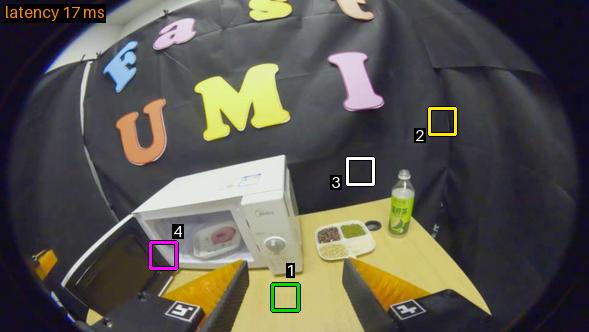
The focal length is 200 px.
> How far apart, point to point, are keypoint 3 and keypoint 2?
20.3 inches
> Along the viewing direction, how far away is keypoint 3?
29.7 inches
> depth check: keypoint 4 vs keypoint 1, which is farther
keypoint 4
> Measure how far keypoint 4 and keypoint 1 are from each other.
14.6 inches
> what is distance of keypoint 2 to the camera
26.7 inches
